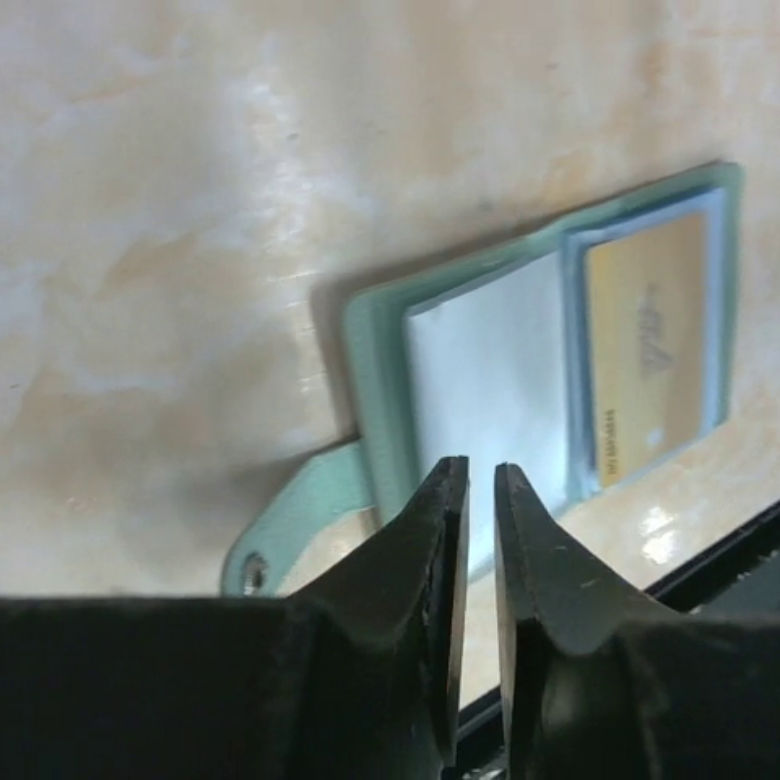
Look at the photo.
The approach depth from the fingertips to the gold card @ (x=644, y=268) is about 91 mm.
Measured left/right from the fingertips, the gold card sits 53 mm right.
